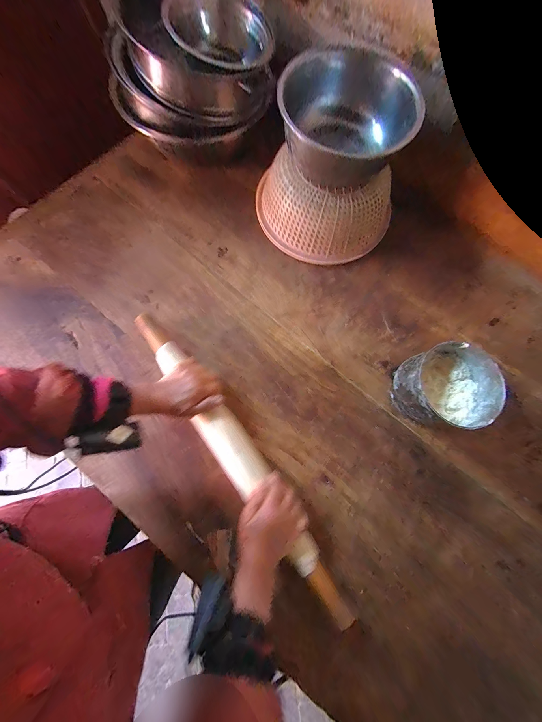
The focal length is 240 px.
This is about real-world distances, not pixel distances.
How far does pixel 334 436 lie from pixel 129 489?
0.367 meters

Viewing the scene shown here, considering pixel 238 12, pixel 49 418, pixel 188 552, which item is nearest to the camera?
pixel 49 418

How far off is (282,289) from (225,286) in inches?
4.68

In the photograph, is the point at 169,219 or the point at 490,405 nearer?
the point at 490,405

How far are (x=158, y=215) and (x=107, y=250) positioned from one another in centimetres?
13.7

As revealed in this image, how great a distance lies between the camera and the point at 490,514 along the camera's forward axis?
414mm

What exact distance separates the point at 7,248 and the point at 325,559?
855mm

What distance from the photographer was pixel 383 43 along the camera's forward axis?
43.8 centimetres

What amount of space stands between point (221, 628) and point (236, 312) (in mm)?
454

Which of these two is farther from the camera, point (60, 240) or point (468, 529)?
point (60, 240)

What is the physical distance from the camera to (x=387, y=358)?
1.563 ft

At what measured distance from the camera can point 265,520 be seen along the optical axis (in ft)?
1.112

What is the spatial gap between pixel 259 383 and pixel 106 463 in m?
0.289

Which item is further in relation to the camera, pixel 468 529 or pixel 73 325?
pixel 73 325

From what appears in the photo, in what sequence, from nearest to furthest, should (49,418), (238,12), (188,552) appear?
(49,418) < (188,552) < (238,12)

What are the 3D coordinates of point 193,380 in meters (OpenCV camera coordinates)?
(-0.123, 0.032, 0.384)

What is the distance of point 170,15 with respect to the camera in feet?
1.401

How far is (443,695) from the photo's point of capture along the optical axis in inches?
14.88

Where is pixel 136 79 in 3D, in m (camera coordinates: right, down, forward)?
(-0.258, -0.540, 0.462)

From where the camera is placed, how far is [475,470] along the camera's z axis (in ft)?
1.414

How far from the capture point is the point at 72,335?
1.525 feet

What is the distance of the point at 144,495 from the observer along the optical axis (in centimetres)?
41.5

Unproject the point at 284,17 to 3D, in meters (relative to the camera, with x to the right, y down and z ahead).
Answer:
(0.029, -0.762, 0.534)
